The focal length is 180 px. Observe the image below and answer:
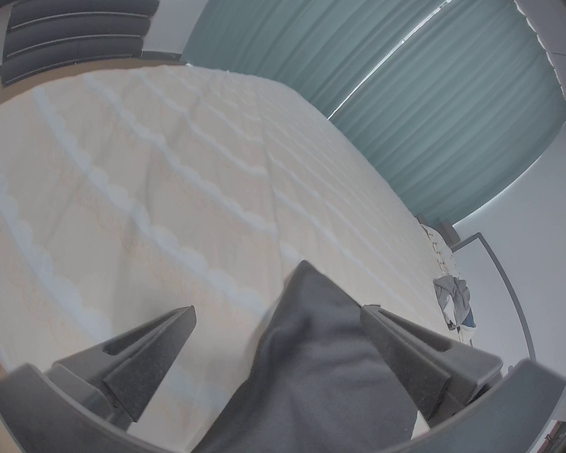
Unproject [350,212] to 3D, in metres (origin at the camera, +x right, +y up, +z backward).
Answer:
(0.146, 0.030, -0.376)

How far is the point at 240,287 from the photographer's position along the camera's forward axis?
13.5 centimetres

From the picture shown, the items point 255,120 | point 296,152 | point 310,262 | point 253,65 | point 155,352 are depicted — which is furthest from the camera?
point 253,65

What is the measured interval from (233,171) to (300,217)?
10.3 cm

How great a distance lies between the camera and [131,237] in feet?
0.329

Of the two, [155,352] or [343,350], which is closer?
[155,352]

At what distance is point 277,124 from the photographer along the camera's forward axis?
0.396 metres

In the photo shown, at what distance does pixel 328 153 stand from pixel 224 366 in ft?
1.851

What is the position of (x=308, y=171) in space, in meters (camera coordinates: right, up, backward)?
(0.051, 0.108, -0.346)

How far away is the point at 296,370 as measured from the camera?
0.109 meters

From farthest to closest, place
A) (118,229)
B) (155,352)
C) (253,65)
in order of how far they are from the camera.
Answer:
(253,65) → (118,229) → (155,352)

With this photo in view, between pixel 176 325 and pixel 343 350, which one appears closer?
pixel 176 325

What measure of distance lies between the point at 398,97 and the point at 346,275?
5.207ft

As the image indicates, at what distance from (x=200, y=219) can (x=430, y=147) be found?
1.835 metres

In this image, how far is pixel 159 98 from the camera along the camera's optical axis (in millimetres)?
178

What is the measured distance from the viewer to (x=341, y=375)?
0.120 meters

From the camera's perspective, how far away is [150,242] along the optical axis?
10.8 cm

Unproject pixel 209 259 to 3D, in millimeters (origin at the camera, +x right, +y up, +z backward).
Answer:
(-57, -26, -131)

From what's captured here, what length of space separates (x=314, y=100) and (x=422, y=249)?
53.35 inches

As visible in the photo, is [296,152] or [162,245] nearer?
[162,245]

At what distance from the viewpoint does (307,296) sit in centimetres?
15.5

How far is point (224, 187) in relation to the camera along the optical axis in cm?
17.8

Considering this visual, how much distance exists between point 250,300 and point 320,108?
162.5 centimetres
